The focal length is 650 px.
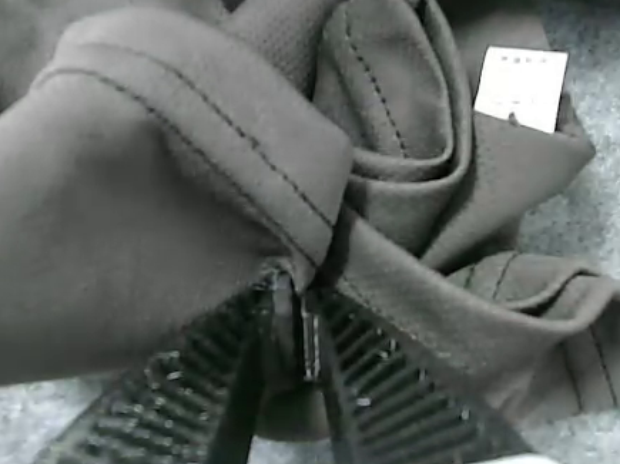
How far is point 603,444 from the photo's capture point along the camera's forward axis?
14.4cm

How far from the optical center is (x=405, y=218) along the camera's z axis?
0.13m

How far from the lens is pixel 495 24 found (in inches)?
5.69

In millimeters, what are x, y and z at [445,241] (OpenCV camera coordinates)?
(28, 2, 133)

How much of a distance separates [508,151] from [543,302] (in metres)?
0.03

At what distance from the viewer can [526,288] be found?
0.424 feet

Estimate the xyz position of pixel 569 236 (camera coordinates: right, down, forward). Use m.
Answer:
(0.059, 0.001, 0.147)

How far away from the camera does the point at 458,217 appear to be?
13.3cm

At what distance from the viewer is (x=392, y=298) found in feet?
0.42

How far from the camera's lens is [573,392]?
0.14 meters

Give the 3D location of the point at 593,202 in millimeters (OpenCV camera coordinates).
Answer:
(65, -7, 147)

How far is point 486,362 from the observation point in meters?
0.12

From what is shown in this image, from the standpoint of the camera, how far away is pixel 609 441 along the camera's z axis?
144 millimetres
